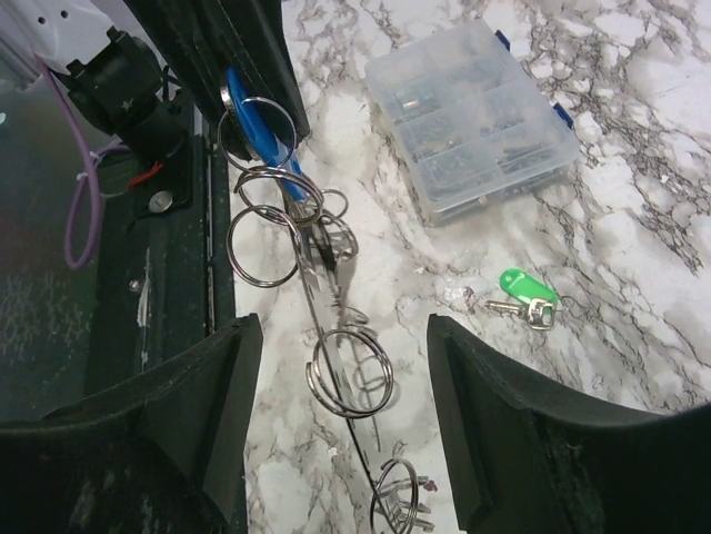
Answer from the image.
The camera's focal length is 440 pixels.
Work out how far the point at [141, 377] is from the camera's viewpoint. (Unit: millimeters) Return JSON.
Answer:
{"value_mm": 93}
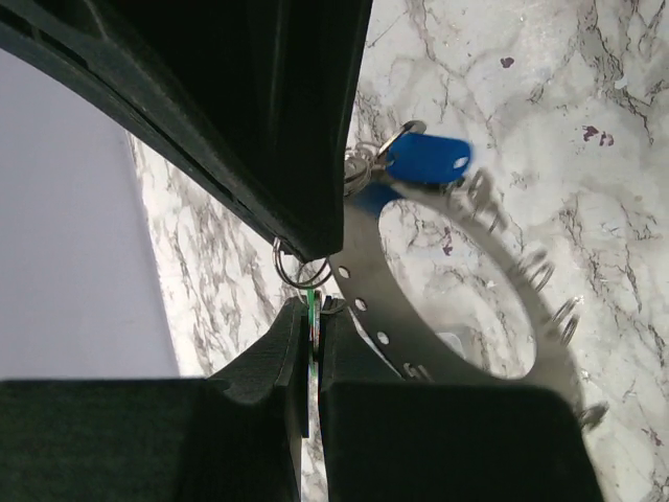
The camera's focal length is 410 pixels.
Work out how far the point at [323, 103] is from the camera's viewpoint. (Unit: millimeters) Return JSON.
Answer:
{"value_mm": 104}
